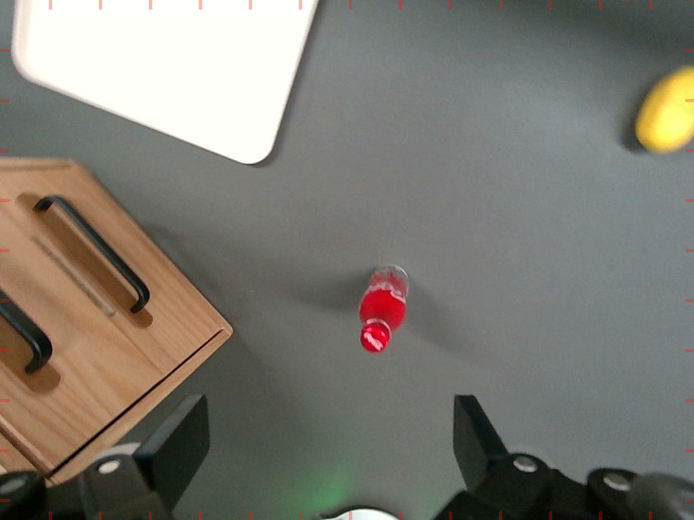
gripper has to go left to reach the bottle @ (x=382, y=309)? no
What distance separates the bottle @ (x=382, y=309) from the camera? 451 millimetres
